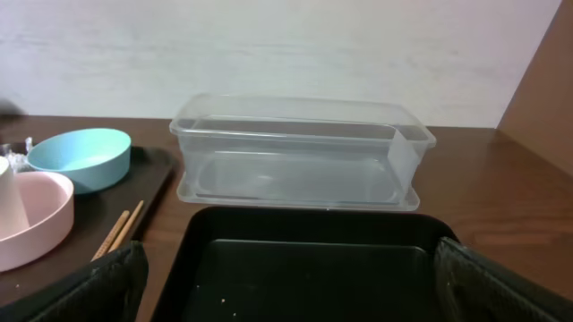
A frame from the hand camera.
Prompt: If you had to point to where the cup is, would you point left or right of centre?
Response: Left.

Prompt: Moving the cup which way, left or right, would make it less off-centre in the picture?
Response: Right.

